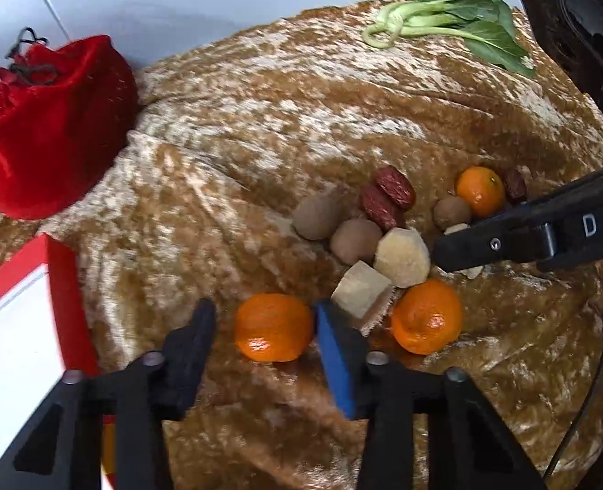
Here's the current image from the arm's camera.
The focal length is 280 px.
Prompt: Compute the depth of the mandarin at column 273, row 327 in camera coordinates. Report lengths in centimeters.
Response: 10.5

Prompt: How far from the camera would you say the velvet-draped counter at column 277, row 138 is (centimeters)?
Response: 16.4

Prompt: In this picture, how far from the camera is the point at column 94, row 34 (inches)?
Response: 6.3

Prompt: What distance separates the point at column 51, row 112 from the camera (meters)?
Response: 0.106

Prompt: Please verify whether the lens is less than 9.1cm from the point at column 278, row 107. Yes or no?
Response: No.

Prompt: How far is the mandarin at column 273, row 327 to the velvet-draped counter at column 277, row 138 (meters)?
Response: 0.114

